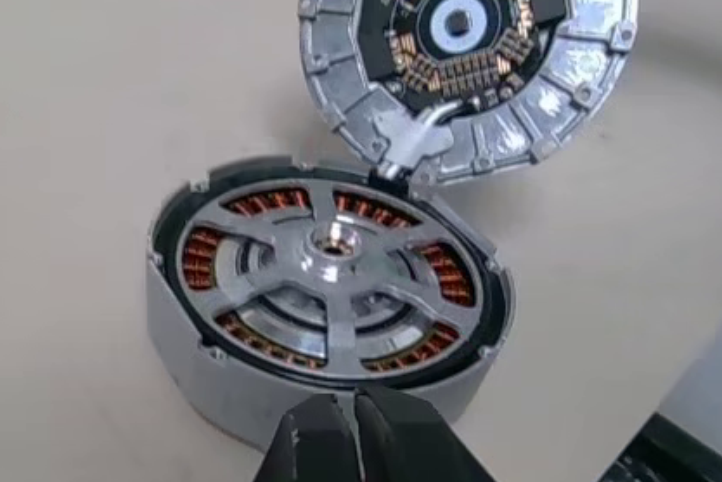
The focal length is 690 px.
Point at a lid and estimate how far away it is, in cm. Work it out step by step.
Pixel: (466, 40)
Edge pixels: (302, 49), (631, 49)
Size in the image = 631 - 302 = 329 px
True size ≈ 8.4 cm
Depth = focal length * true size / size in the image = 690 * 8.4 / 329 = 17.6 cm
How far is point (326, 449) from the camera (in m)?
0.080
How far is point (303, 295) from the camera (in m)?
0.156
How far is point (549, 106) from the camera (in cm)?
17.6
